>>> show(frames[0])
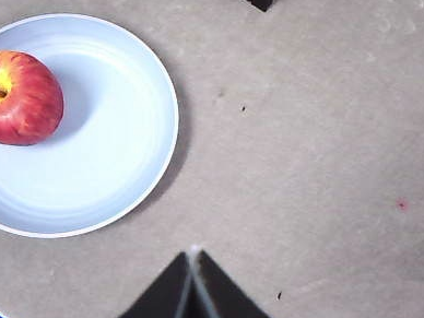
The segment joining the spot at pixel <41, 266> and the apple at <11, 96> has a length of 0.14 meters.
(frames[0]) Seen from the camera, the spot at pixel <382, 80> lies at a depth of 0.46 meters.
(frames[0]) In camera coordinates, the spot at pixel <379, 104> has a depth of 0.46 meters.
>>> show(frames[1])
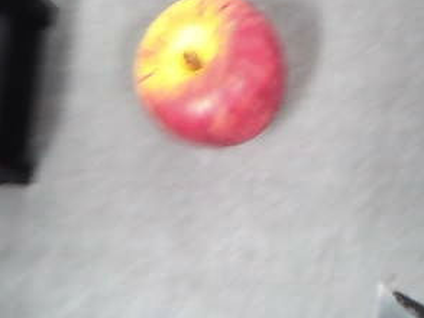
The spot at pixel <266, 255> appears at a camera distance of 0.33 meters.
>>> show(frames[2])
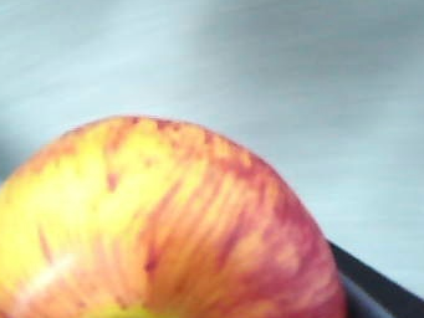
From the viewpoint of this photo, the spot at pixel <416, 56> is 0.23 meters away.
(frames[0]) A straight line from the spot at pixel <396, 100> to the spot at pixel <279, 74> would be 0.11 meters long.
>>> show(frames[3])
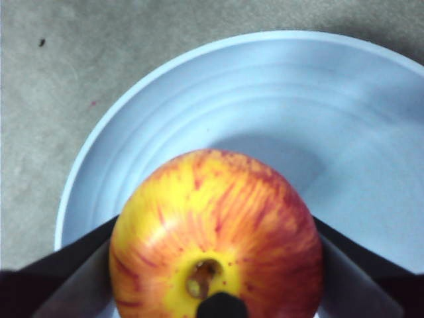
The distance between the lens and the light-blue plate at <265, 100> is 0.14 meters.
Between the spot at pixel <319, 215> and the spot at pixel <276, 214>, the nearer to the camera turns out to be the spot at pixel <276, 214>.
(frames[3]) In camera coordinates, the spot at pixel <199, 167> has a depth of 0.09 meters.
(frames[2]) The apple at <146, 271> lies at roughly 0.08 meters from the camera.
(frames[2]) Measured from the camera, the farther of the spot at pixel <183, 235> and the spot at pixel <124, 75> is the spot at pixel <124, 75>.
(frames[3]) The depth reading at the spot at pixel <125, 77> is 0.15 meters.
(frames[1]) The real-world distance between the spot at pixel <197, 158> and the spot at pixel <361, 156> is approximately 0.09 meters.
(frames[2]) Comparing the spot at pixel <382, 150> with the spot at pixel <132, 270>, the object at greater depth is the spot at pixel <382, 150>.
